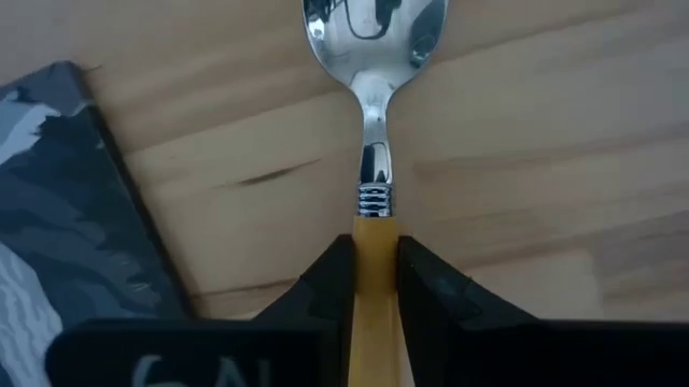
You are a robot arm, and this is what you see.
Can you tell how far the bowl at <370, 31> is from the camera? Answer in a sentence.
I'd say 9.7 cm.

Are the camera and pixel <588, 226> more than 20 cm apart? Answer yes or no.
No

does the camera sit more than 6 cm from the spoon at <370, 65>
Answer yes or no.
Yes

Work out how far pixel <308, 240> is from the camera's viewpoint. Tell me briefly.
11.6 cm.

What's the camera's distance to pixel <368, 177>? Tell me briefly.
10.1 cm, roughly.

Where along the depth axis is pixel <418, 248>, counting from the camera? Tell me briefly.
9.5 cm.

